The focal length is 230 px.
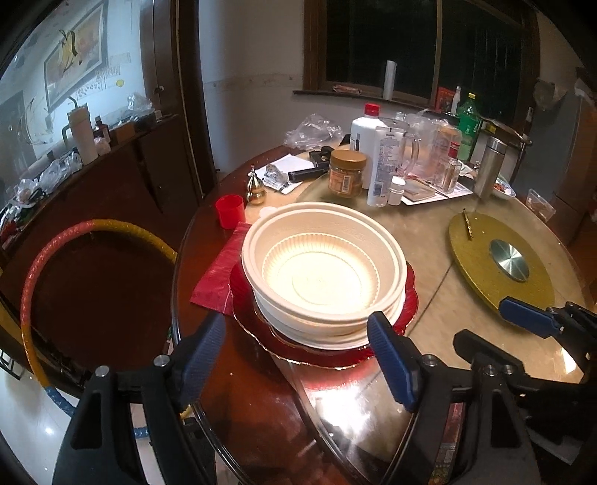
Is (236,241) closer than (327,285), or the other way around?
(327,285)

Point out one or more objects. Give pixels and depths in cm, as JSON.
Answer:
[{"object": "white plate", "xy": [317, 337], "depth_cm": 16.5}, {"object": "cream bowls", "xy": [322, 267], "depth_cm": 23.4}, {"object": "red plate", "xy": [408, 298], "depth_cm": 20.7}]

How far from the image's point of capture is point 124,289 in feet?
2.527

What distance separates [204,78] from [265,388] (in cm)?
189.5

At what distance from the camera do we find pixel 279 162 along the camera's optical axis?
59.3 cm

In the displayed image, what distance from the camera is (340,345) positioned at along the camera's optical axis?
16.7 centimetres

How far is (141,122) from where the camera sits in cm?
79.8

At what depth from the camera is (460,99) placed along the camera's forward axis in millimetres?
1039

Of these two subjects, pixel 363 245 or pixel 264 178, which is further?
pixel 264 178

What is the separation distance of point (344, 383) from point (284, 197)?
383 millimetres

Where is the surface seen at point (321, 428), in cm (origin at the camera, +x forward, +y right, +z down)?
(18.6, 2.6, 18.2)

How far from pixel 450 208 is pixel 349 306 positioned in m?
0.468

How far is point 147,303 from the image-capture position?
35.60 inches

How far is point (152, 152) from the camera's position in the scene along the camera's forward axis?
36.49 inches

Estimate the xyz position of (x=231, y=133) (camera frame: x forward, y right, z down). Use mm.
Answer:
(1563, -501, -923)

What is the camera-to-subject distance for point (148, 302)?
2.978ft

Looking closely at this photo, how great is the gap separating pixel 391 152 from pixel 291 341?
345 mm

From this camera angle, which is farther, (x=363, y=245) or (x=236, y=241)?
(x=236, y=241)
